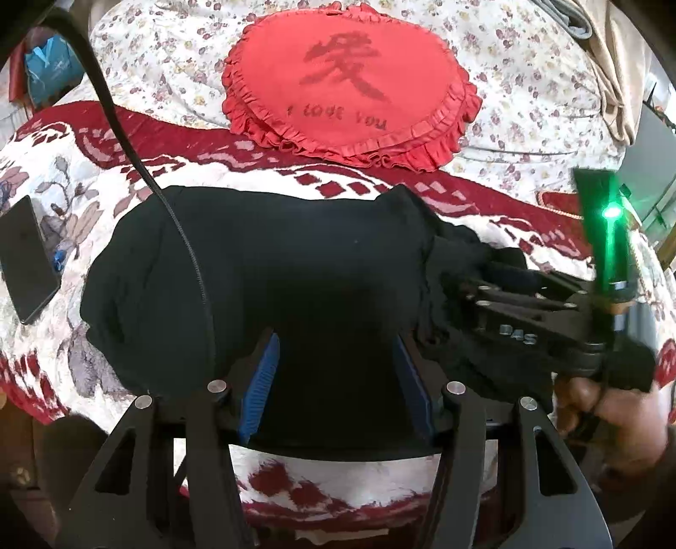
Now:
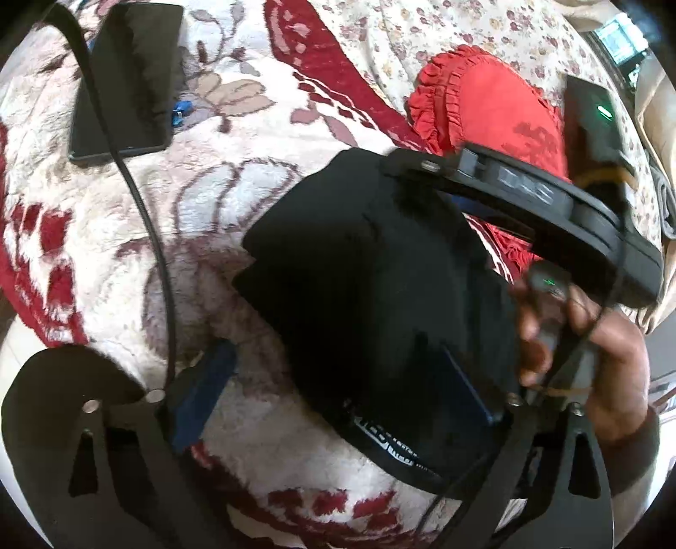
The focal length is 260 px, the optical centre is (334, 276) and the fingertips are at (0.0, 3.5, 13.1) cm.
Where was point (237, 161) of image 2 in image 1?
[85, 271]
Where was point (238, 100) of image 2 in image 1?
[84, 226]
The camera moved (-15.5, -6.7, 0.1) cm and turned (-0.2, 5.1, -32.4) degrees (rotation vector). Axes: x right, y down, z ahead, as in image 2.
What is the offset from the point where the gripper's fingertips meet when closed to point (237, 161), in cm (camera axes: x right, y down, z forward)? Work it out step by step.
Same point in image 1: (85, 271)
Lens distortion: too large to triangulate
Depth ≈ 14.1 cm
Right of the camera ≈ -6.0 cm
Down from the camera ≈ -7.1 cm
From the fingertips = (right, down, depth) − fingertips = (-6.0, -7.1, 14.1) − (0.0, 3.5, 13.1) = (-6.0, -10.6, 1.0) cm
Would closing now pinch that exact spot? no
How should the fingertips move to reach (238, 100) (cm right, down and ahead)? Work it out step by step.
Same point in image 1: (84, 226)
Lens distortion: too large to triangulate
Depth ≈ 17.0 cm
Right of the camera ≈ -8.0 cm
Down from the camera ≈ -14.8 cm
From the fingertips = (right, down, depth) − fingertips = (-8.0, -14.8, 17.0) − (0.0, 3.5, 13.1) = (-8.0, -18.3, 3.9) cm
Would closing now pinch that exact spot? no
